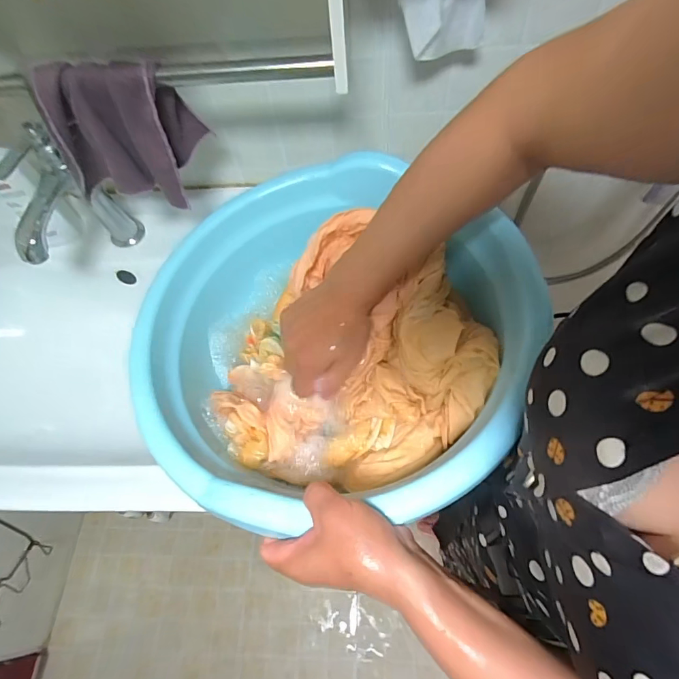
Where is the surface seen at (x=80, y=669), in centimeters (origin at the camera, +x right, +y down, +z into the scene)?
(-64.4, 82.5, 103.3)

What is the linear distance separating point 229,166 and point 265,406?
40.0 centimetres

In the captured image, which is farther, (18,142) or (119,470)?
(18,142)

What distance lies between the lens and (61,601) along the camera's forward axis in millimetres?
1096

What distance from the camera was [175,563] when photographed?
1132mm

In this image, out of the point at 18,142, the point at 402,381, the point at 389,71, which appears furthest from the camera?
the point at 18,142

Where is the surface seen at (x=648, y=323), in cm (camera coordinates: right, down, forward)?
(12.3, -0.6, 16.6)

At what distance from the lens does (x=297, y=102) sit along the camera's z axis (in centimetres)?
56.0

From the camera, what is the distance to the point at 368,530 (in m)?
0.276

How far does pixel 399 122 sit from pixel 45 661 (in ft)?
4.755

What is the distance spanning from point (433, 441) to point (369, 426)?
66mm

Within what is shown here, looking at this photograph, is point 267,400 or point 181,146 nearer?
point 267,400

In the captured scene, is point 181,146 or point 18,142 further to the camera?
point 18,142

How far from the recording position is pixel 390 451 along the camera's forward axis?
0.406m

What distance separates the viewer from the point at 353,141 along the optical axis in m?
0.612

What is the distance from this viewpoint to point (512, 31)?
474 millimetres

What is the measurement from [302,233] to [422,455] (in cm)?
31.6

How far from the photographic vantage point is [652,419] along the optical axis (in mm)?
167

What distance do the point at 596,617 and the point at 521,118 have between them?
27.9 cm

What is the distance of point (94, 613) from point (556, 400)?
1348 mm

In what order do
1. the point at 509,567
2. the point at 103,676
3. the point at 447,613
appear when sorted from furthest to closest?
the point at 103,676 > the point at 509,567 > the point at 447,613

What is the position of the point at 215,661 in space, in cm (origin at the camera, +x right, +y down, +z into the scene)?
(-30.9, 80.8, 103.2)

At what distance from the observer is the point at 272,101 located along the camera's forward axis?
0.558 m
